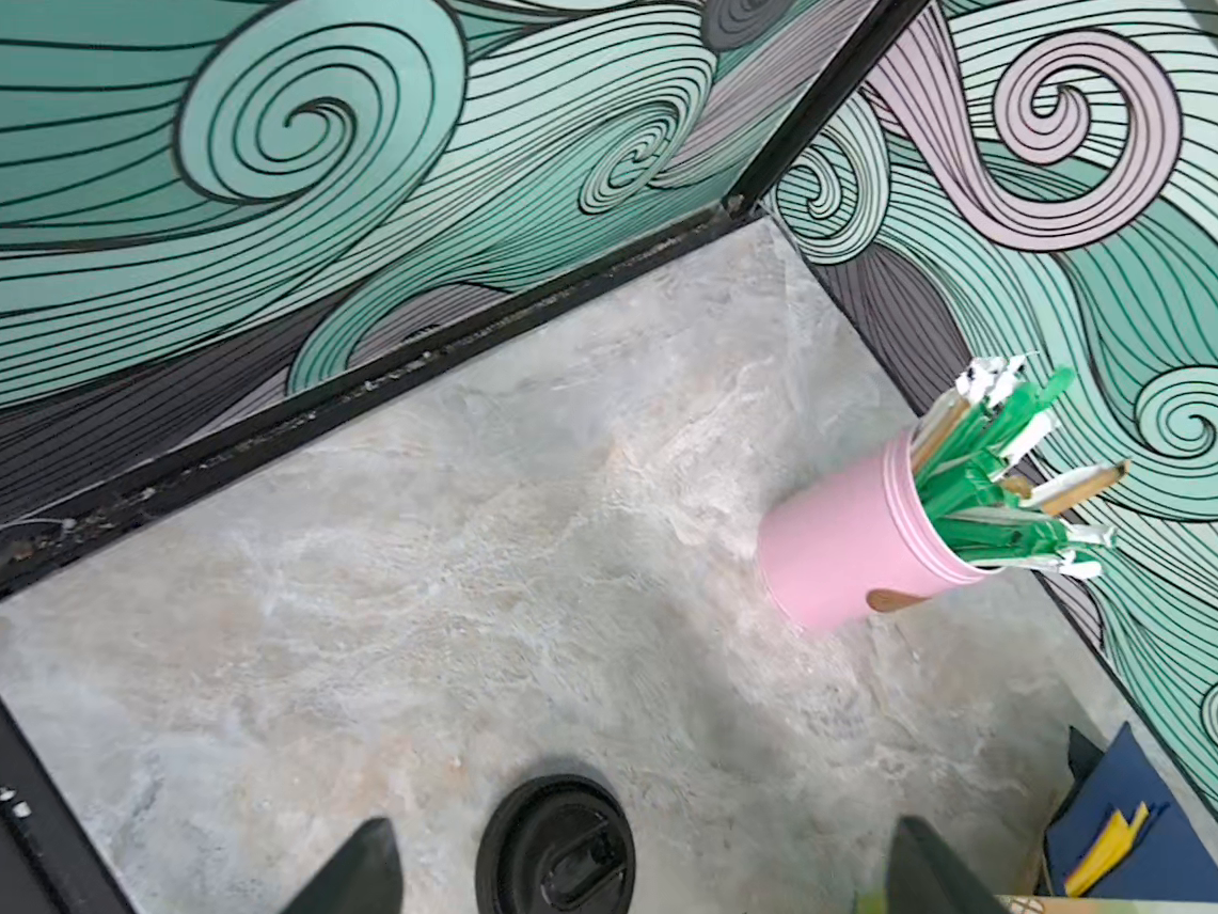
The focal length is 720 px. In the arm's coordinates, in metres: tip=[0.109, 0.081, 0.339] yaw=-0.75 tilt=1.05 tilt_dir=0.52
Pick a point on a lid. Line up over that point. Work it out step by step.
Lid: at (556, 863)
Spot straight below the gripper: (317, 867)
Gap right in the image ≈ 0.116 m
Gap up in the image ≈ 0.002 m
Image right, in the arm's axes = (cos(yaw), sin(yaw)) = (cos(-0.75), sin(-0.75)) = (0.732, -0.682)
Image up, in the arm's axes = (-sin(yaw), cos(yaw)) = (0.682, 0.732)
Move = gap right × image right + gap up × image up = 0.116 × (0.732, -0.682) + 0.002 × (0.682, 0.732) = (0.086, -0.078) m
New position = tip + move = (0.109, 0.081) + (0.086, -0.078) = (0.195, 0.003) m
Length of the move = √(0.086² + (-0.078)²) = 0.116 m
Lined up before moving (within 0.02 m)? 0.116 ≥ 0.02, so no
